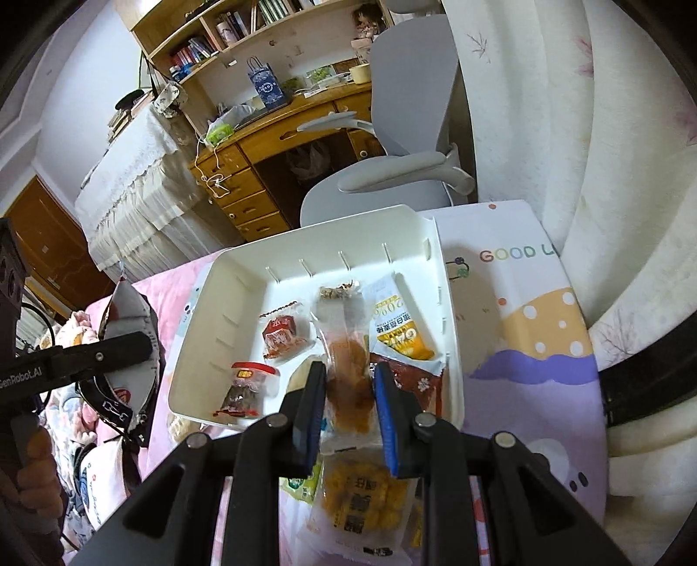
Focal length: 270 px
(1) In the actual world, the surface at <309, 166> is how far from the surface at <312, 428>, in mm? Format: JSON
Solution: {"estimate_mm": 1592}
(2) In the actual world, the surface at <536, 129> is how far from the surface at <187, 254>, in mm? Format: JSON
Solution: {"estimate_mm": 1825}
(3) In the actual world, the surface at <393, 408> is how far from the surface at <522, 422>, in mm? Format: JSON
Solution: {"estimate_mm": 205}
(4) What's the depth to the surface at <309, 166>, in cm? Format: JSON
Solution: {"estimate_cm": 142.1}
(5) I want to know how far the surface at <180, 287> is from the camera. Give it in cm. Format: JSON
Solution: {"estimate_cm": 76.5}
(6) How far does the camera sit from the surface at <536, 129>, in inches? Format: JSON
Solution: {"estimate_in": 9.9}
